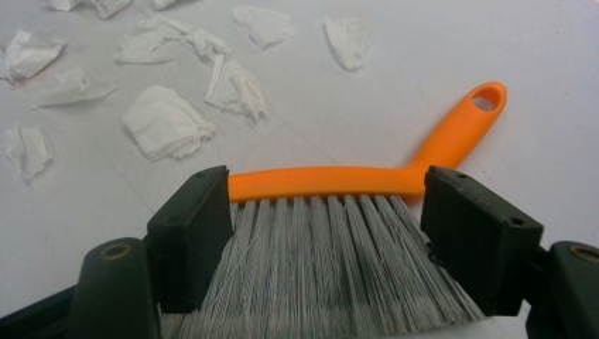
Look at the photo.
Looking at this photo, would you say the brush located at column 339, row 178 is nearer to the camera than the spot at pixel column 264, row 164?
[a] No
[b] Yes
[b]

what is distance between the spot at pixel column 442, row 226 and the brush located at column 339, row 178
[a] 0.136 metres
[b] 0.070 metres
[b]

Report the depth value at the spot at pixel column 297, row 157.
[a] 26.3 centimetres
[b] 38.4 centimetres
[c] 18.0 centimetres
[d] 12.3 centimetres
[c]

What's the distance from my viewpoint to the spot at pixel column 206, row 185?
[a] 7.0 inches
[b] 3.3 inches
[b]

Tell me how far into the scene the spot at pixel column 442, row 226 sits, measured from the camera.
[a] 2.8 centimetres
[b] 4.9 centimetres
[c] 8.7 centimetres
[c]

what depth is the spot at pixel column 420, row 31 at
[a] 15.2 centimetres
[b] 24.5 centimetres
[b]

